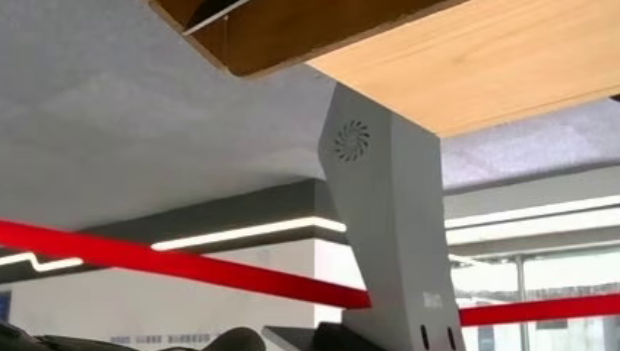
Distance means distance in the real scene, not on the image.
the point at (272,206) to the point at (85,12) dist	2.05 meters
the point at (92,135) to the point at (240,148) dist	0.70 meters
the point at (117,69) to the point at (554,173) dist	2.54 meters
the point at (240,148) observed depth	3.19 meters
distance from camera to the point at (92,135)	2.99 meters
